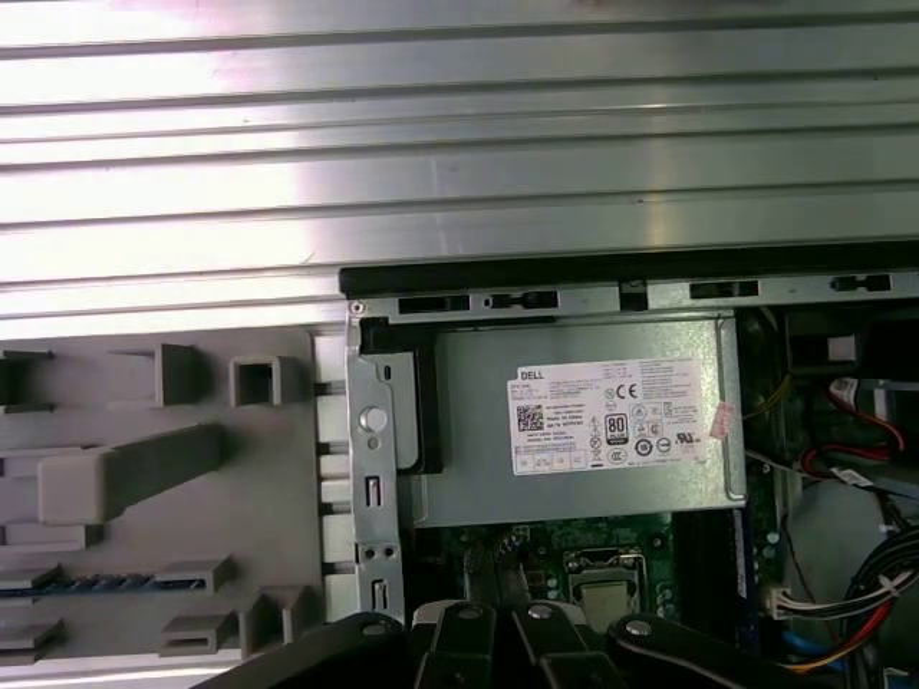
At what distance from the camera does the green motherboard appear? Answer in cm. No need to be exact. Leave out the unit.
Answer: 36
